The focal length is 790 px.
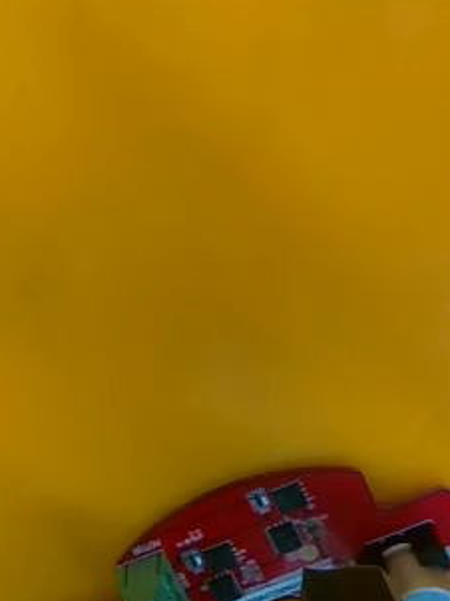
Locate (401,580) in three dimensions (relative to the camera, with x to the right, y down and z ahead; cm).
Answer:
(3.2, 5.2, 15.5)

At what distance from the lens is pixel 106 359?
5.76 inches

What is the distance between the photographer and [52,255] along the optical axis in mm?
136

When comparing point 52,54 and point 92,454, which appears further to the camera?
point 92,454

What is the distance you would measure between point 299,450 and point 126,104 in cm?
7.7

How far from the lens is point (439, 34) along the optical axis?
5.02 inches

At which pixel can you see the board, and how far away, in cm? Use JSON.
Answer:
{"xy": [245, 558], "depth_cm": 16.5}

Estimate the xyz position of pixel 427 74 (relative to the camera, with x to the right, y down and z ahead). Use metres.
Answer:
(0.033, -0.037, 0.130)

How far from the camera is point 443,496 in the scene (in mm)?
165

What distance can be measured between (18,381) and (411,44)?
91 millimetres

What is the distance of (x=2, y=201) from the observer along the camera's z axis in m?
0.131

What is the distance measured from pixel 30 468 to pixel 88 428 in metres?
0.015

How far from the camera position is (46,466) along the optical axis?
155 millimetres

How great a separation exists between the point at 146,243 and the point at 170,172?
0.014 m

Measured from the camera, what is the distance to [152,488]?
0.526 ft

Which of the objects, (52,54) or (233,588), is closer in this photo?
(52,54)

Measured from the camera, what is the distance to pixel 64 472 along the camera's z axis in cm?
15.6

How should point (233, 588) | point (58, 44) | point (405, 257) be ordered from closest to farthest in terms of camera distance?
point (58, 44) → point (405, 257) → point (233, 588)
